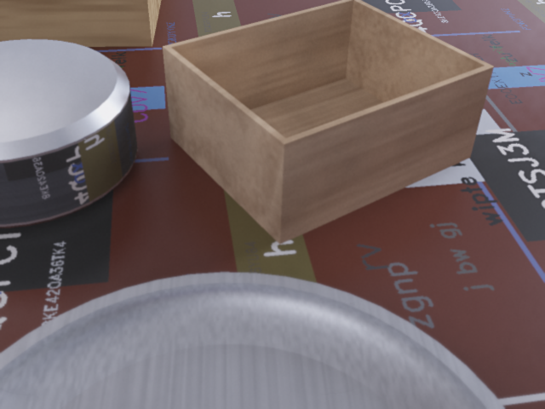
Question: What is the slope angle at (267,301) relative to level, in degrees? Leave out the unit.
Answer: 45

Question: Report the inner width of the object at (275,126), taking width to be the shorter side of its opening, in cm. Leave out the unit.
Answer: 7.5

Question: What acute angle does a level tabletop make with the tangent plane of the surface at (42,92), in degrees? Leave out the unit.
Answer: 0

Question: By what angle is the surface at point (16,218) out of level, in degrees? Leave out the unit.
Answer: 89

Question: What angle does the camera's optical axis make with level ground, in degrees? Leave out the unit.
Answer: 39

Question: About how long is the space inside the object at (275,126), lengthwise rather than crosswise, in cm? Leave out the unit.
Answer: 9.1

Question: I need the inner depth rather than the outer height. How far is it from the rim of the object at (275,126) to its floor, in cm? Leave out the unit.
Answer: 3.9

